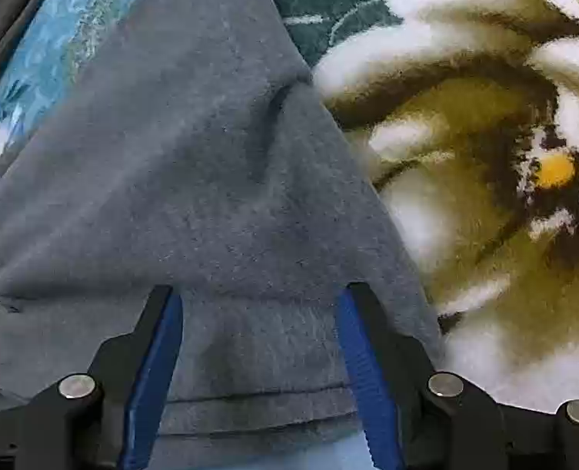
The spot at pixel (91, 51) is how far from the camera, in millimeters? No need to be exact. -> 265
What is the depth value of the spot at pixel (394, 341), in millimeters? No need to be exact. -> 98
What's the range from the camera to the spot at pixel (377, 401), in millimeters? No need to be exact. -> 87
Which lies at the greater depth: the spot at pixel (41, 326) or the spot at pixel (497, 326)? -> spot at pixel (41, 326)
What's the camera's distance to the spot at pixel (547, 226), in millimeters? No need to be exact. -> 113
